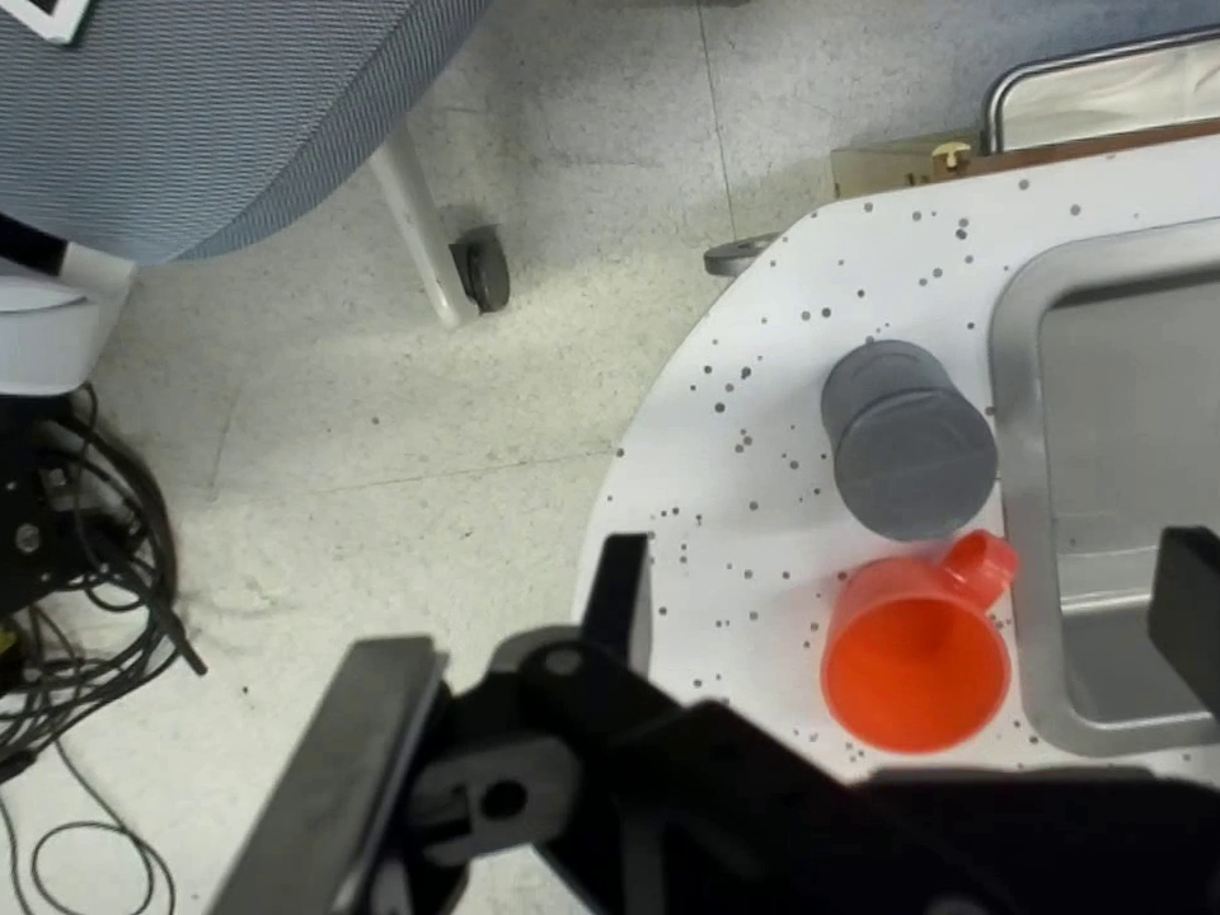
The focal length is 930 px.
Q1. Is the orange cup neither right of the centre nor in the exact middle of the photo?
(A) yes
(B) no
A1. B

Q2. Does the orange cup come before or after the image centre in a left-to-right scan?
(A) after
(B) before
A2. A

